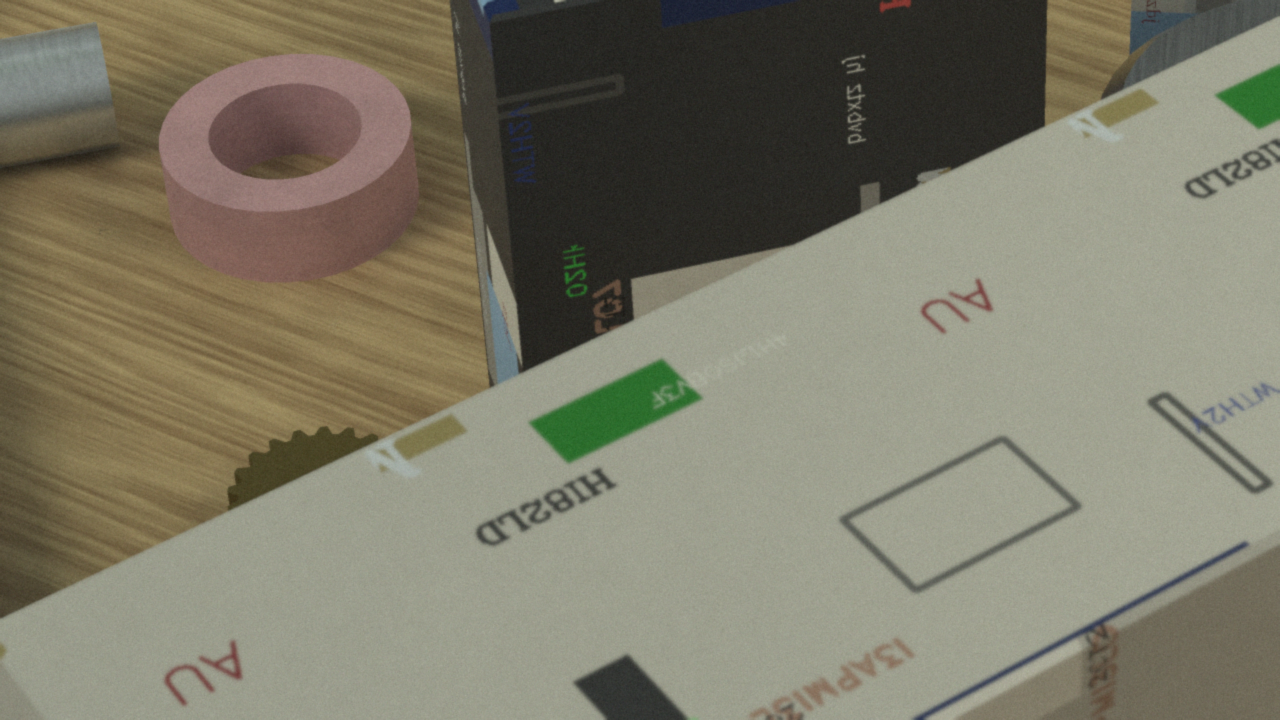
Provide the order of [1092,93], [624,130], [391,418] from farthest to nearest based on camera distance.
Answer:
[1092,93] → [391,418] → [624,130]

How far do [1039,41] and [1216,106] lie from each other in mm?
246

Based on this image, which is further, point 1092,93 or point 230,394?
point 1092,93

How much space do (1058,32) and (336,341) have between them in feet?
0.59

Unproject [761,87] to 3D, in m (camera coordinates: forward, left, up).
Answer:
(0.622, -0.019, 0.043)

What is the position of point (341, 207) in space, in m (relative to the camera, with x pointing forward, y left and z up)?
(0.811, 0.061, 0.031)

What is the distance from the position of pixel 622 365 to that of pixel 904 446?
1.09 inches

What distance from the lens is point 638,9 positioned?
606mm

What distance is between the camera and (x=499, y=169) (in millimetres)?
623

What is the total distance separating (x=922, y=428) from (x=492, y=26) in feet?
0.85

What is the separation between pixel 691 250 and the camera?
2.098 ft

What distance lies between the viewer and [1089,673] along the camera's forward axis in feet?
1.10

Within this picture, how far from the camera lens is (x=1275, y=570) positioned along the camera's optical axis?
13.51 inches

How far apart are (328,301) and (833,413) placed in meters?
0.47

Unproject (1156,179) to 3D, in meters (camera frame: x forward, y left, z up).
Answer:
(0.377, -0.049, 0.017)

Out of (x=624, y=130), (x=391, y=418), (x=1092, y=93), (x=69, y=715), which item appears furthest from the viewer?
(x=1092, y=93)

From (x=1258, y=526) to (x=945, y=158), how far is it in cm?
30.3

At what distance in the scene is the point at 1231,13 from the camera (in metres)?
0.69

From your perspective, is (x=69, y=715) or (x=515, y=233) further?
(x=515, y=233)

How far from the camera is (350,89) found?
836mm

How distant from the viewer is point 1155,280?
0.37m

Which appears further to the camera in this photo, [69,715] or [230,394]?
[230,394]

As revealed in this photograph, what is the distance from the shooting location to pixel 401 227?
2.718 ft
